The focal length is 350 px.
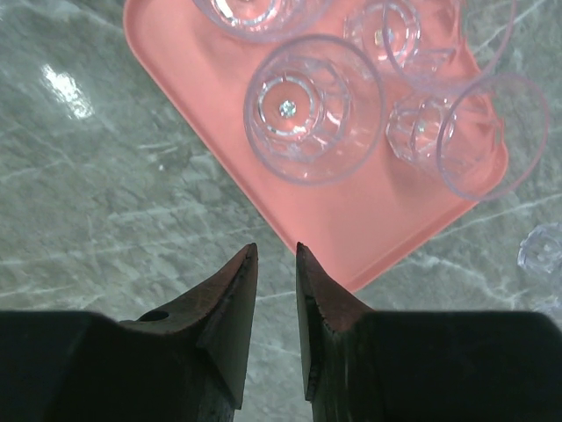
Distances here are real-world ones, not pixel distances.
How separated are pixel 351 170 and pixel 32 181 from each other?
25.6cm

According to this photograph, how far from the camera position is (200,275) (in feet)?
1.036

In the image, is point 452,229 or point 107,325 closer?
point 107,325

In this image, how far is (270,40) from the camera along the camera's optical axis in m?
0.256

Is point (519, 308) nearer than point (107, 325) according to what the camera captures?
No

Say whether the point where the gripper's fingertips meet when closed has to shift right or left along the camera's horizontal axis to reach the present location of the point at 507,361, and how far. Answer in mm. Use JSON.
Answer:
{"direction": "right", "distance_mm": 25}

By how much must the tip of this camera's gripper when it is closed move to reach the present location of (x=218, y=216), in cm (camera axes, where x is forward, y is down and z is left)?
(15.2, -1.2, 5.5)

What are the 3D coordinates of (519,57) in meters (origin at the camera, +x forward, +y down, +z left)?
(0.310, -0.137, -0.210)

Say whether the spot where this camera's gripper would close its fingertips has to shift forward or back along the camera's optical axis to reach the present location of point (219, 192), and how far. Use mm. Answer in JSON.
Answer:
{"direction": "forward", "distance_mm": 144}

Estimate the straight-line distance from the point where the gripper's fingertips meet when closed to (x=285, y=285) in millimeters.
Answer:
197

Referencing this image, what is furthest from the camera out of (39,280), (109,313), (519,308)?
(519,308)

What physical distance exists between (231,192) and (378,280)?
0.180 m

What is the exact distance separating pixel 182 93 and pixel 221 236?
122 mm

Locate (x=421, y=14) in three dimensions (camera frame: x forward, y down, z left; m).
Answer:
(0.276, -0.157, -0.108)

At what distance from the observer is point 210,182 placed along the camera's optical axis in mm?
289

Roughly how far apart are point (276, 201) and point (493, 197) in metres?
0.217

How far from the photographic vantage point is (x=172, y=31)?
0.802ft

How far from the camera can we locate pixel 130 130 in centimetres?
26.3

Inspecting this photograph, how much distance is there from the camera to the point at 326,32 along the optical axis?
265mm

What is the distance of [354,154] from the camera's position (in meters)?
0.304

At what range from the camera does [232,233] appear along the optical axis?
12.15 inches

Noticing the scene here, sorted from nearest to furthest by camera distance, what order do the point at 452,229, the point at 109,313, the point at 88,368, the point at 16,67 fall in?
the point at 88,368 → the point at 16,67 → the point at 109,313 → the point at 452,229

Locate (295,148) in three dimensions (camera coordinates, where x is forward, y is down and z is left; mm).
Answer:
(290, -51, -6)

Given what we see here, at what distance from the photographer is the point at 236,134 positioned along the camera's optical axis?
27.7 centimetres

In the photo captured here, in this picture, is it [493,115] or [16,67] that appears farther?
[493,115]

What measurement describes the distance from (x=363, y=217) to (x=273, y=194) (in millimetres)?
90

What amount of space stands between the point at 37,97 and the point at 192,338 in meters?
0.262
